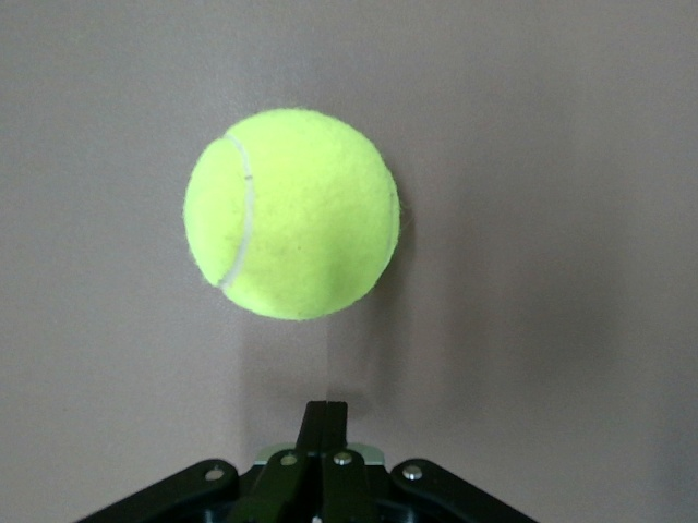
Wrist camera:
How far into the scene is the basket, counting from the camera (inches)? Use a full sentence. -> I can't tell, because I don't see any basket.
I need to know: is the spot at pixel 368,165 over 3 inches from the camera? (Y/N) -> Y
